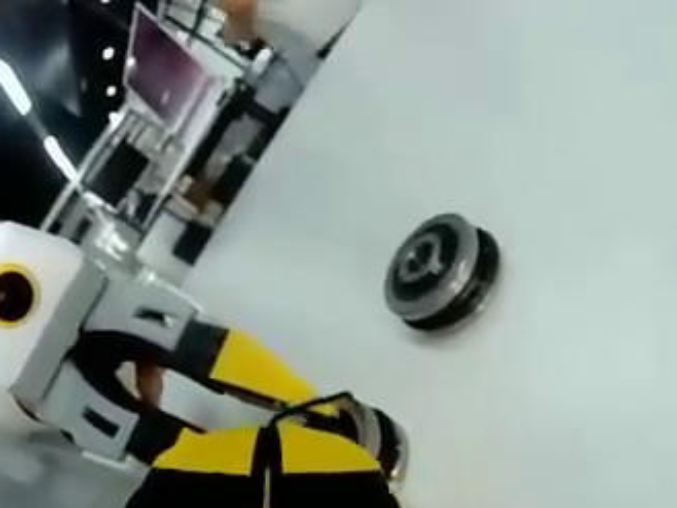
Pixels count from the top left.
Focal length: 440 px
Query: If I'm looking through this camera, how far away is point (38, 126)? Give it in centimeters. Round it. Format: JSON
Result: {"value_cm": 354}
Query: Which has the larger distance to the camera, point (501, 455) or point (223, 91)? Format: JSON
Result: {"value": "point (223, 91)"}
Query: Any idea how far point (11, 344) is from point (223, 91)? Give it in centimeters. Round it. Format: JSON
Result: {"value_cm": 65}
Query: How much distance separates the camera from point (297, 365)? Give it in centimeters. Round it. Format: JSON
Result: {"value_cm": 22}
